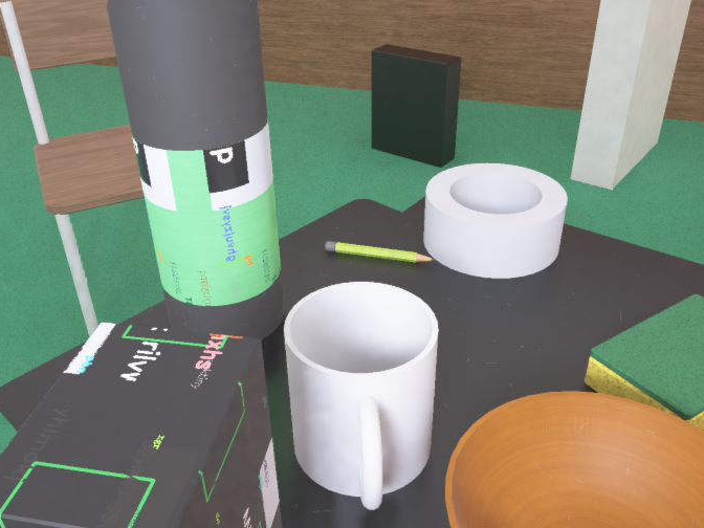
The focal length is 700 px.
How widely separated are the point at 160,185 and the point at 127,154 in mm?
1415

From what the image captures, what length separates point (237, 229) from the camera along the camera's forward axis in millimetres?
450

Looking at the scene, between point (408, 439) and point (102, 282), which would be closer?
point (408, 439)

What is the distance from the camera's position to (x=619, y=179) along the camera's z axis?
8.418 ft

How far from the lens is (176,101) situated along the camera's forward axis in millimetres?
396

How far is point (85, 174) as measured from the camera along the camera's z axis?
165.9cm

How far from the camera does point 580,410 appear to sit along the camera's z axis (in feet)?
1.262

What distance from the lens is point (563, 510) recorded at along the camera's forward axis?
376mm

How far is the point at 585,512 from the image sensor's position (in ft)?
1.231

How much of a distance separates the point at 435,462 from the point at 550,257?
0.238m

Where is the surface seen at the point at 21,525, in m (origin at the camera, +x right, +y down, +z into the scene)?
(-0.096, 0.076, 0.199)

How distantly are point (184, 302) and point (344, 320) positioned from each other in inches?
4.95

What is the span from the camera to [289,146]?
2.920 m

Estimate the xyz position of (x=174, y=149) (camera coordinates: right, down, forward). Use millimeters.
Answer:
(-106, -69, 413)

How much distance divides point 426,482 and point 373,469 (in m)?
0.082

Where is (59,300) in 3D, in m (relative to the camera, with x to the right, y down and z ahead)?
(-0.860, 0.106, 2.013)

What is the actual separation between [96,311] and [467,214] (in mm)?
1634

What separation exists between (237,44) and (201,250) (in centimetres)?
13.4

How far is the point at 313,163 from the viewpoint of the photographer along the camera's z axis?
2767mm
